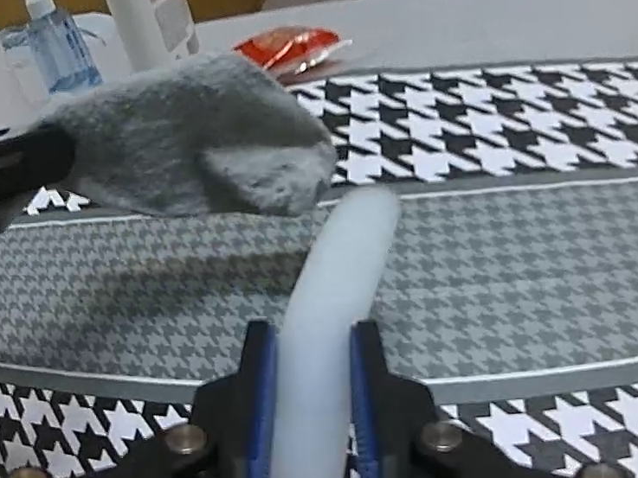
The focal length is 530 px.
Scanning the photo from top to bottom, do you reach the small red packet at <288, 49> after the pale translucent foam tube? -> No
Suppose a person claims the pale translucent foam tube is farther from the lens than the small red packet at <288, 49>. Is that person wrong or right? -> Wrong
